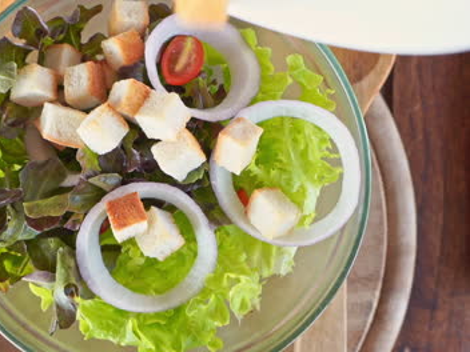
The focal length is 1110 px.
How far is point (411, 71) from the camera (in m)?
0.684
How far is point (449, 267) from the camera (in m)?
0.672
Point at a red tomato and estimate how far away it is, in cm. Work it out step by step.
Position in the image: (182, 60)
Edges: (170, 83), (194, 38)
Apparent size = √((194 - 170)² + (83 - 38)²) = 51 px
Actual size ≈ 2.6 cm
Distance from the camera = focal length · actual size / apparent size = 1110 · 2.6 / 51 = 56.6 cm
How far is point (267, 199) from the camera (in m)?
0.544
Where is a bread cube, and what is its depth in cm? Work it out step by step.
Position in the image: (237, 144)
Edges: (226, 168), (250, 122)
Apparent size = √((250 - 226)² + (168 - 122)²) = 52 px
Actual size ≈ 2.5 cm
Distance from the camera = focal length · actual size / apparent size = 1110 · 2.5 / 52 = 53.4 cm
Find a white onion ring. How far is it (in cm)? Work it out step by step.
Position in the image: (347, 178)
Edges: (249, 234), (339, 120)
Apparent size = √((339 - 249)² + (234 - 120)²) = 145 px
Actual size ≈ 7.4 cm
Distance from the camera = focal length · actual size / apparent size = 1110 · 7.4 / 145 = 56.6 cm
